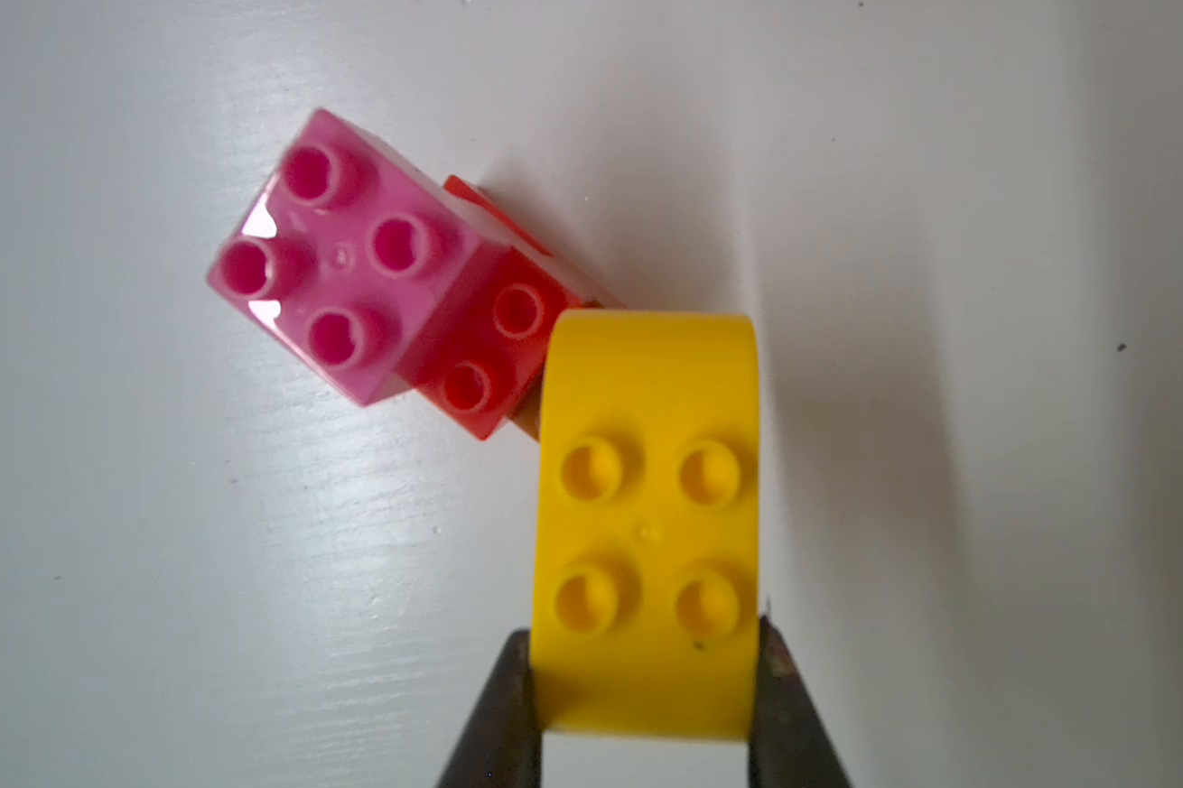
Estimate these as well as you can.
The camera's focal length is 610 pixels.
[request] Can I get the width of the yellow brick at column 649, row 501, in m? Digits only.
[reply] 0.031
